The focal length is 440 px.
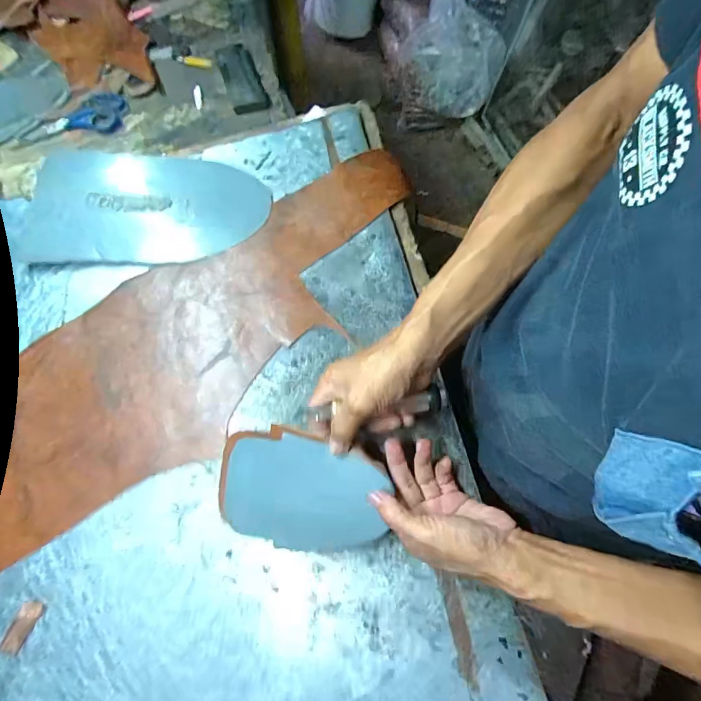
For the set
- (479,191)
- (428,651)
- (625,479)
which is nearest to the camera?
(625,479)

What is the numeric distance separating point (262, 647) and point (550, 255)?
418 millimetres

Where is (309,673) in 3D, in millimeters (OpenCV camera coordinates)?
(-36, 281, 383)

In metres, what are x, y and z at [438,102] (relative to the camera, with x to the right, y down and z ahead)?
(0.332, -0.939, 1.651)

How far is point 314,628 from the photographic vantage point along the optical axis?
39.4cm

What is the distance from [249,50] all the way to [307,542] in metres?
0.748

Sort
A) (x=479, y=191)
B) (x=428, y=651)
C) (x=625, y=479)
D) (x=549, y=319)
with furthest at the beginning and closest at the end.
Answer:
(x=479, y=191) > (x=428, y=651) > (x=549, y=319) > (x=625, y=479)

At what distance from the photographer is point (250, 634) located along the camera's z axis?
39.7cm

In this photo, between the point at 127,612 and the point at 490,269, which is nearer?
the point at 490,269

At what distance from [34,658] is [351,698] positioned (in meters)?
0.291

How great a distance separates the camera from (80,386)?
0.491m

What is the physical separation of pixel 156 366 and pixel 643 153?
1.560ft

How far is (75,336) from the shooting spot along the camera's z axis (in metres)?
0.518

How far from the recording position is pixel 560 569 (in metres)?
0.324

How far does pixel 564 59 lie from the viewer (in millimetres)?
1621

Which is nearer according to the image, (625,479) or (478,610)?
(625,479)

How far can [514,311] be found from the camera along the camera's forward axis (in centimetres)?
36.5

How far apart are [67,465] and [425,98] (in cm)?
170.9

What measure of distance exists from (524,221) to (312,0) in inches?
85.91

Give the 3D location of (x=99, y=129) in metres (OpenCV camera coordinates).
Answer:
(-0.378, -0.333, 0.665)

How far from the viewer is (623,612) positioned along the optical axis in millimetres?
297

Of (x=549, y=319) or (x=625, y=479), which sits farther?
(x=549, y=319)

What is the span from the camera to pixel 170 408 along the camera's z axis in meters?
0.475
